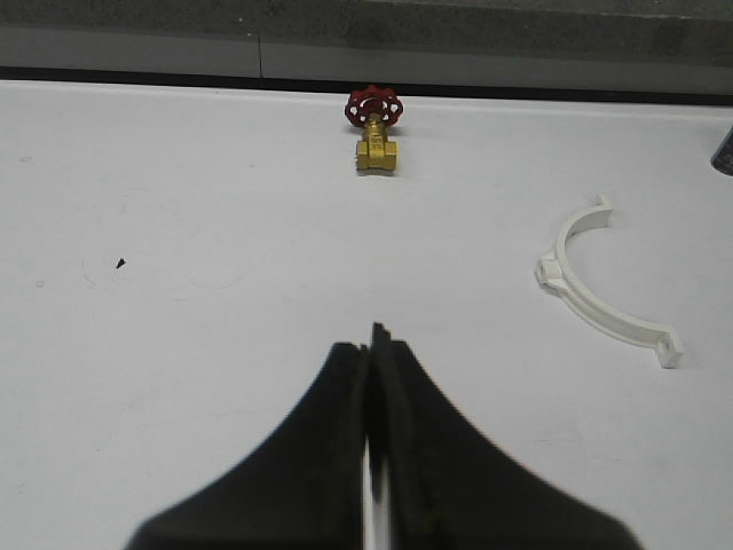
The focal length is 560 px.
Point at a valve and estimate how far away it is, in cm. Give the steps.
Position in the image: (372, 109)
Opposite edges: (371, 168), (374, 87)
Span in the image = sqrt((374 - 371)**2 + (168 - 87)**2) = 81 px
Physical span ~ 7.1 cm
Distance = focal length * physical span / span in the image = 560 * 7.1 / 81 = 49.1 cm
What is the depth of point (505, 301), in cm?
40.2
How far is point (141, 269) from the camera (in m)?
0.401
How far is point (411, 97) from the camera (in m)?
0.575
